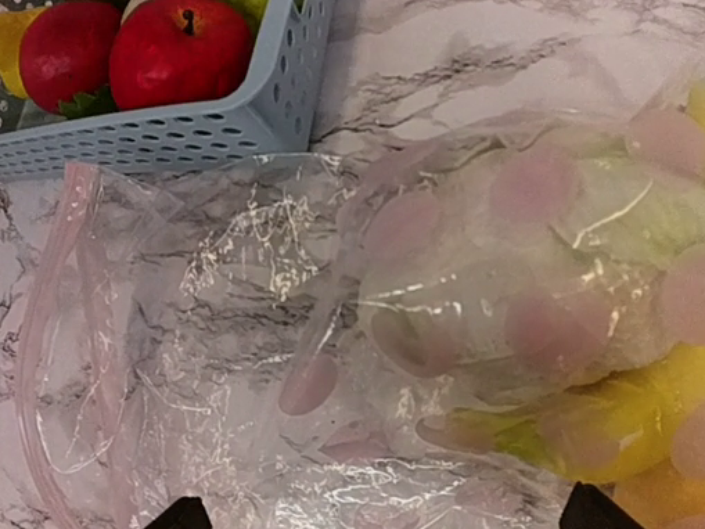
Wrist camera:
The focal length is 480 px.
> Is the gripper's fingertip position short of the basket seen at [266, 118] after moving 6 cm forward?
yes
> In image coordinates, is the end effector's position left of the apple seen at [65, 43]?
no
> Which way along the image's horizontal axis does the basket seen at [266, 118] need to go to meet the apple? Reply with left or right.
left
